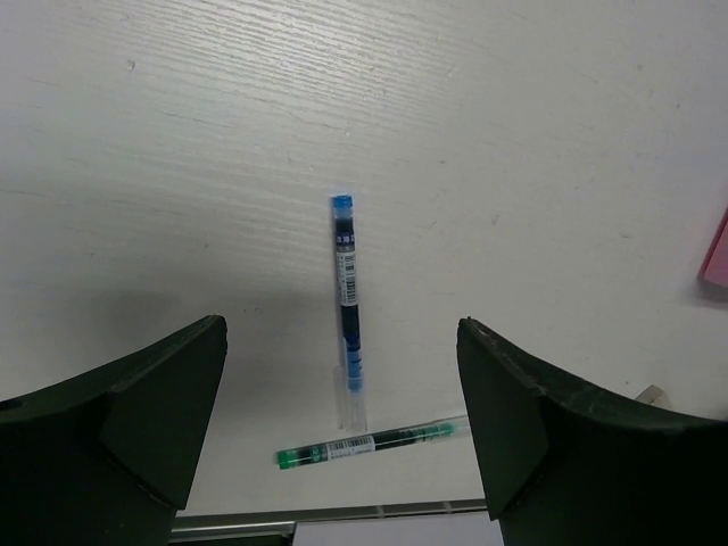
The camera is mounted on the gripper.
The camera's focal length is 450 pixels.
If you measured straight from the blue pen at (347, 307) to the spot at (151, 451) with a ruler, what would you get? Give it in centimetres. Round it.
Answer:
About 15 centimetres.
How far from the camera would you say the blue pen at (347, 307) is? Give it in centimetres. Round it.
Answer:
About 24 centimetres.
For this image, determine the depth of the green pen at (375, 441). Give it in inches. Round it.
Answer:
About 11 inches.
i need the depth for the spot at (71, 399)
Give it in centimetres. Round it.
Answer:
About 8 centimetres.
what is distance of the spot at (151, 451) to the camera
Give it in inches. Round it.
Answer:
About 4 inches.
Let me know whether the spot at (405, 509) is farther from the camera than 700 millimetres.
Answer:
No.
